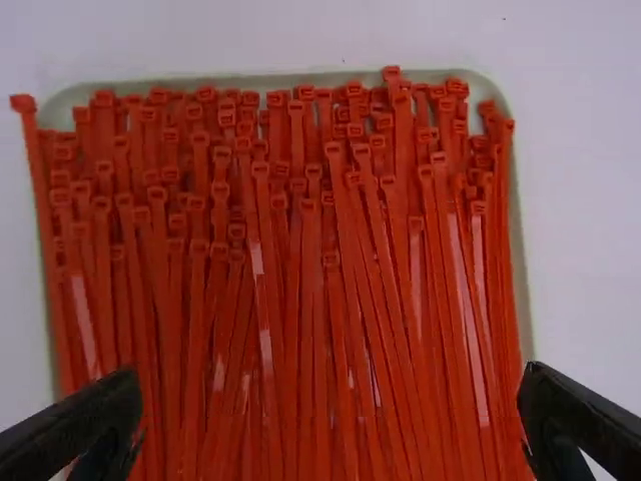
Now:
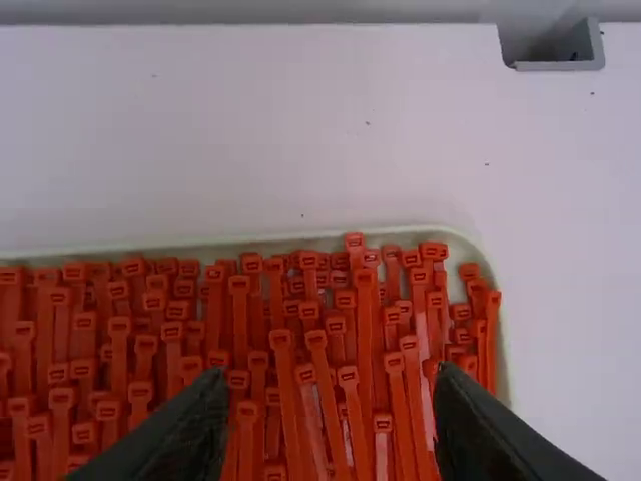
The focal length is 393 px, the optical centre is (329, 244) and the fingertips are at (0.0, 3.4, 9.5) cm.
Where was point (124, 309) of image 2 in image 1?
[199, 129]
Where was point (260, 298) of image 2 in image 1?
[313, 122]
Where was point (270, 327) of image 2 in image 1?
[322, 146]
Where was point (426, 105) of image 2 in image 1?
out of view
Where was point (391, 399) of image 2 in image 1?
[423, 204]
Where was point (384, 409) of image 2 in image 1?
[417, 211]
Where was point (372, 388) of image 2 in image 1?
[407, 195]
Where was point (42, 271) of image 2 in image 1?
[131, 96]
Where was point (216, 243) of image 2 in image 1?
[274, 74]
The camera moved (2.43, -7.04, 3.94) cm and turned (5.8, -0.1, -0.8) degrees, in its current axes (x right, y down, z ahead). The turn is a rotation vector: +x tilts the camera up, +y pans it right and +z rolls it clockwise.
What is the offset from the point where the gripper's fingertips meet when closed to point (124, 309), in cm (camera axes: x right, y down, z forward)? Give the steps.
Same point in image 1: (199, 129)
Lens distortion: small
With the camera's turn undone = (199, 129) rotated by (-5.8, 0.1, 0.8) degrees = (204, 169)
Parallax in y = 169 - 309 = -140 px
Pixels from centre = 169 - 244 = -75 px
Depth = (focal length × move down - pixels from centre × move ahead) / parallax = (393 × (-7.04) - (-75) × 3.94) / (-140) = (-2766.72 - (-295.5)) / (-140) = -2471.22 / (-140) = 17.7 cm
Right of the camera = (x - centre x) × depth / focal length = (124 - 329) × 17.7 / 393 = -9.2 cm
Down from the camera = (y - centre y) × depth / focal length = (309 - 244) × 17.7 / 393 = 2.9 cm
Offset = (right, down, depth) - fingertips = (-9.2, 2.9, 17.7) - (0.0, 3.4, 9.5) = (-9.2, -0.5, 8.2) cm
Between the fingers? no
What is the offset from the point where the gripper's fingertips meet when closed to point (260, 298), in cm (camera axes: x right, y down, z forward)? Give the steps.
Same point in image 1: (313, 122)
Lens distortion: small
With the camera's turn undone = (313, 122) rotated by (-5.8, 0.1, 0.8) degrees = (315, 164)
Parallax in y = 164 - 298 = -134 px
Pixels from centre = 164 - 244 = -80 px
Depth = (focal length × move down - pixels from centre × move ahead) / parallax = (393 × (-7.04) - (-80) × 3.94) / (-134) = (-2766.72 - (-315.2)) / (-134) = -2451.52 / (-134) = 18.3 cm
Right of the camera = (x - centre x) × depth / focal length = (260 - 329) × 18.3 / 393 = -3.2 cm
Down from the camera = (y - centre y) × depth / focal length = (298 - 244) × 18.3 / 393 = 2.5 cm
Offset = (right, down, depth) - fingertips = (-3.2, 2.5, 18.3) - (0.0, 3.4, 9.5) = (-3.2, -0.9, 8.8) cm
Between the fingers? no
